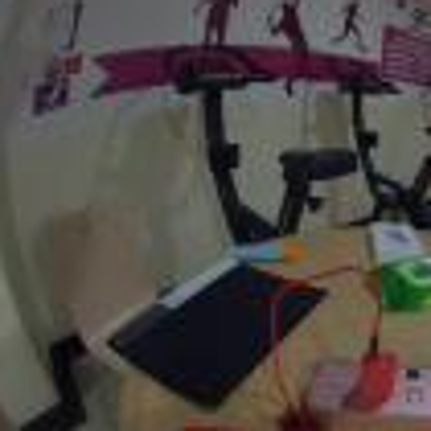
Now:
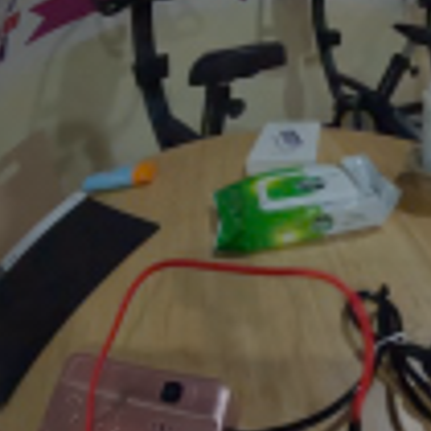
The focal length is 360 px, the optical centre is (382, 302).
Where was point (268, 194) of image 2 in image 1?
[413, 275]
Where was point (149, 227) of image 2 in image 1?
[318, 291]
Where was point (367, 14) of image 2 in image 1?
[394, 113]
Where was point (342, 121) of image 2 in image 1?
[380, 216]
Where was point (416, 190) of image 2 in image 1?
out of view
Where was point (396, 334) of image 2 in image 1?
out of view
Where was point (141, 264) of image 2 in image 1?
[327, 315]
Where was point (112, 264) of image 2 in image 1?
[302, 313]
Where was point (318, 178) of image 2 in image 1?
out of view
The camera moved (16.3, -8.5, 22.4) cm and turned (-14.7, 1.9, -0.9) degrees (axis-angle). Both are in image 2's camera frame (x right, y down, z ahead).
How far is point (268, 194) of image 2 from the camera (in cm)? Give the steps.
Same point in image 1: (413, 275)
Lens distortion: too large to triangulate
Depth by eye ≈ 37.7 cm
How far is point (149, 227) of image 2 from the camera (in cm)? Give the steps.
Same point in image 1: (318, 291)
Lens distortion: too large to triangulate
Depth by eye ≈ 37.4 cm
